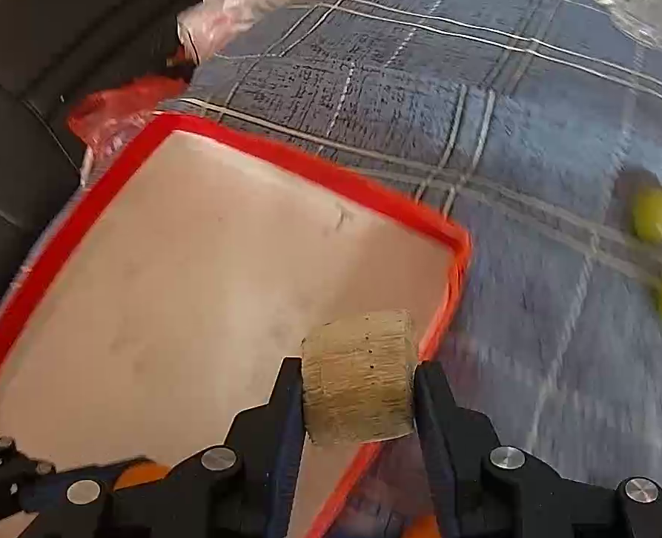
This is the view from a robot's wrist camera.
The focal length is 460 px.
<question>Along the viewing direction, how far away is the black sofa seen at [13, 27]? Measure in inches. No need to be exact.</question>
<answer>~25 inches</answer>
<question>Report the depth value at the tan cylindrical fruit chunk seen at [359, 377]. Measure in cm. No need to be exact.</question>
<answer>~11 centimetres</answer>
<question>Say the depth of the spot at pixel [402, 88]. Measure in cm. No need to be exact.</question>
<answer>~24 centimetres</answer>
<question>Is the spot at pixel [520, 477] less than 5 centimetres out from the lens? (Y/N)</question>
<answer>N</answer>
